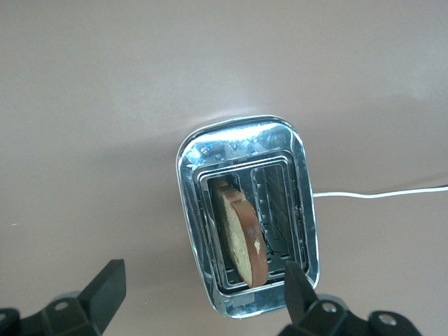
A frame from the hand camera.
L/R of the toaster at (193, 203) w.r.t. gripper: left
